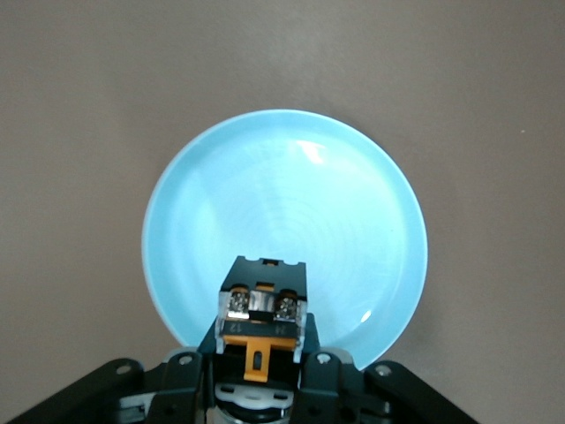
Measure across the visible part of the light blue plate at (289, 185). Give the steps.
Real size ≈ 18.4 cm
Opposite edges: (146, 215), (427, 252)
Size in the image = √((427 - 146)² + (252 - 215)²) = 283 px
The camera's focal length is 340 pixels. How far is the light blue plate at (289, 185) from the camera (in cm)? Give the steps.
Depth = focal length · real size / size in the image = 340 · 18.4 / 283 = 22.1 cm
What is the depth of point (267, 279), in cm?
12.8
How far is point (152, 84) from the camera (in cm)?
23.6
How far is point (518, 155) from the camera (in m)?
0.222
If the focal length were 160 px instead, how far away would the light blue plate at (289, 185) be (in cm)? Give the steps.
Depth = focal length · real size / size in the image = 160 · 18.4 / 283 = 10.4 cm
